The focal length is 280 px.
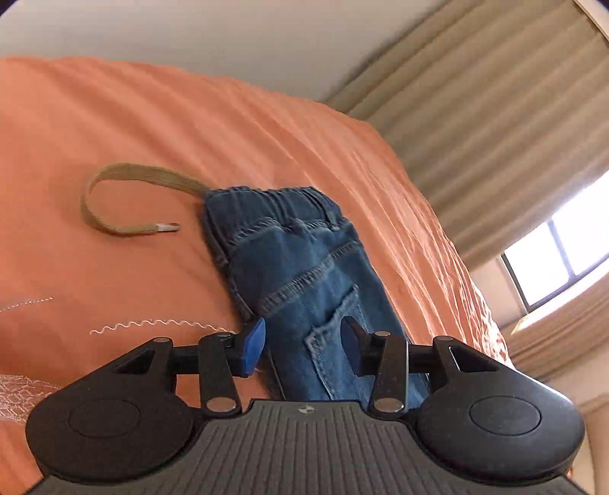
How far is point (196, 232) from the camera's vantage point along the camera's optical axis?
0.203 m

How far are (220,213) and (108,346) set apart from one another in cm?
12.4

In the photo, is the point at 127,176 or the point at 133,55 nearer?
the point at 127,176

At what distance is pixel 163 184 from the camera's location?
0.198 metres

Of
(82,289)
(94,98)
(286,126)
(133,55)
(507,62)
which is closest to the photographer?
(82,289)

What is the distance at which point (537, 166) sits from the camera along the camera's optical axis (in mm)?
1179

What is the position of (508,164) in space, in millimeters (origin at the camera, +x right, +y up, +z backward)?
(1181, 525, -1273)

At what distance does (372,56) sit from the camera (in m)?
1.427

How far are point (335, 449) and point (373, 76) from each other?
1.903m

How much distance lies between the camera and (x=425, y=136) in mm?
1471

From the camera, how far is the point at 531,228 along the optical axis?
129.5 centimetres

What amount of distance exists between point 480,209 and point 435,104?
680 millimetres

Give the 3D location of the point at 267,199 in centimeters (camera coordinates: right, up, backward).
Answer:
(-3.1, 4.5, -22.7)

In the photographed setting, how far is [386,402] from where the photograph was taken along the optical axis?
61 mm

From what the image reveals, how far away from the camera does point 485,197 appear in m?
1.406

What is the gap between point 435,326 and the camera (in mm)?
504

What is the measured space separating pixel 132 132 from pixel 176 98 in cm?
9.2

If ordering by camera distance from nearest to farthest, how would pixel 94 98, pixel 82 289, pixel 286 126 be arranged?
pixel 82 289 → pixel 94 98 → pixel 286 126

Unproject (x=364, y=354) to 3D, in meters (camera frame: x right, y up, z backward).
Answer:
(0.022, -0.037, -0.098)

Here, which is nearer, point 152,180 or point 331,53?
point 152,180

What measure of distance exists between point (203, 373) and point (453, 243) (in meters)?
1.783

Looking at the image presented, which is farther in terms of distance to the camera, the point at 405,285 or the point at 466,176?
the point at 466,176

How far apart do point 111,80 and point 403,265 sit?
53.7cm
